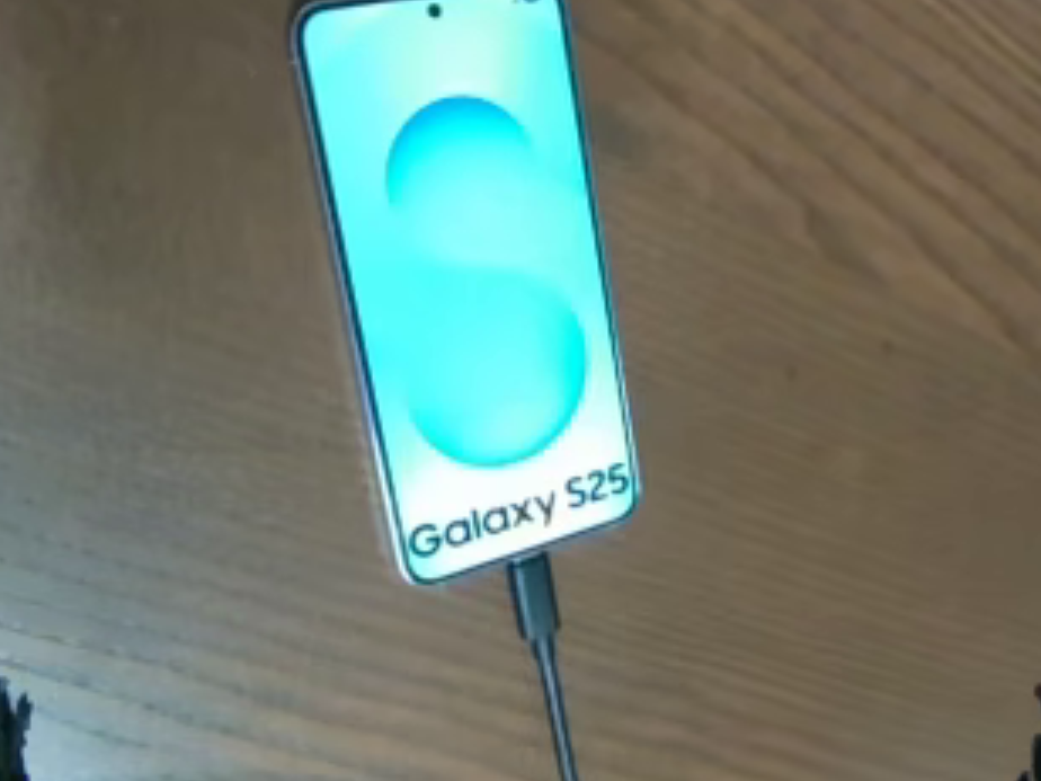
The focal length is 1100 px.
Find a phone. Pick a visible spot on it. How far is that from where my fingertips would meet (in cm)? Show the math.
Where the fingertips would meet: at (514, 746), depth ≈ 9.5 cm
Phone: at (437, 72), depth ≈ 26.4 cm
Ahead = object depth - fingertip depth = 26.4 - 9.5 = 16.9 cm
Right of the fingertips ≈ -2.0 cm
Down from the fingertips ≈ -10.2 cm
Straight-line distance = sqrt(ahead^2 + right^2 + down^2) = sqrt(16.9^2 + (-2.0)^2 + (-10.2)^2) = 19.8 cm
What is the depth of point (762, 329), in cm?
32.6
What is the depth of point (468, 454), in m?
0.28
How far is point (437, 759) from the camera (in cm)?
29.7
